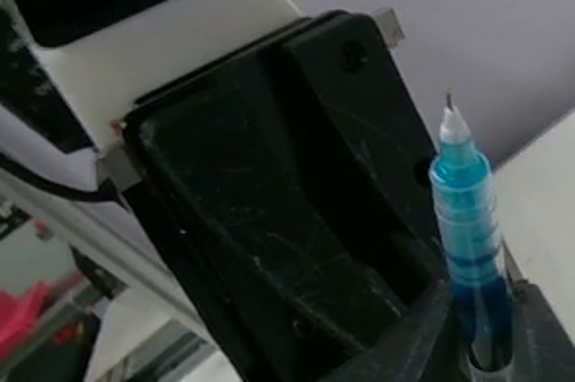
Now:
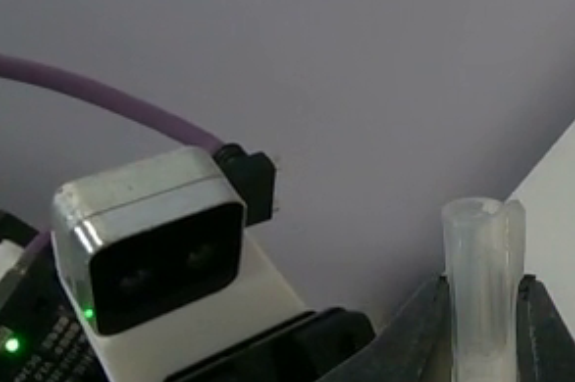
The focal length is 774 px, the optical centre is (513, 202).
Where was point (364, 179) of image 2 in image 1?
[480, 34]
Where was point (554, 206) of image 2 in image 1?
out of view
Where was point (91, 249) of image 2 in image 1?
moved
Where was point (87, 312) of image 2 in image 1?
moved
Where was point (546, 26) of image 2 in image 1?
out of view
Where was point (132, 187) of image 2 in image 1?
moved
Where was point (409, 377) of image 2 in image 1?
on the gripper
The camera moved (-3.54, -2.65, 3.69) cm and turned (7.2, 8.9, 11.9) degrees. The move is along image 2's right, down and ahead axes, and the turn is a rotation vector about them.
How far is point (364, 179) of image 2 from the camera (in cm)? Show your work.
In image 1: (480, 34)
Lens distortion: small
With the camera's turn undone = (480, 34) rotated by (-7.2, -8.9, -11.9) degrees = (336, 154)
Shift in x = 336 - 364 = -28 px
Pixels from centre = 336 - 513 = -177 px
Depth = (focal length * move right - pixels from centre * move ahead) / shift = (774 * (-3.54) - (-177) * 3.69) / (-28) = (-2739.96 - (-653.13)) / (-28) = -2086.83 / (-28) = 74.5 cm
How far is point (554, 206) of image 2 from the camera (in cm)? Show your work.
In image 1: out of view, so can't triangulate
Depth by eye ≈ 71.9 cm
